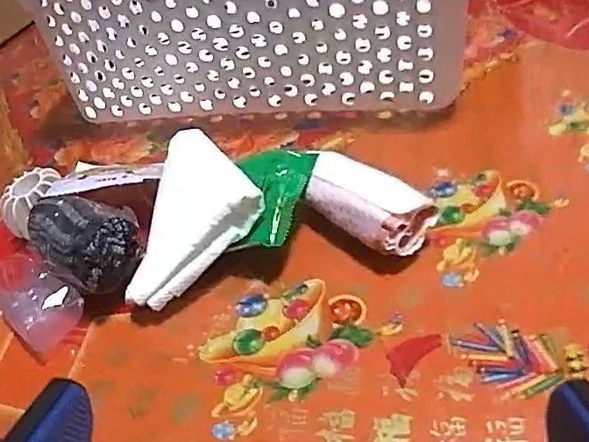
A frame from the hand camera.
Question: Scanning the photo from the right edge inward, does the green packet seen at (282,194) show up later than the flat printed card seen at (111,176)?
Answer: No.

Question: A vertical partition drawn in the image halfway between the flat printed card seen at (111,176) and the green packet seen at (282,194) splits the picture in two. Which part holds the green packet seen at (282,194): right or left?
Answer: Right.

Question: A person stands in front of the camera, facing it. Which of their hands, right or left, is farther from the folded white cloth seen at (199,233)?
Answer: Left.

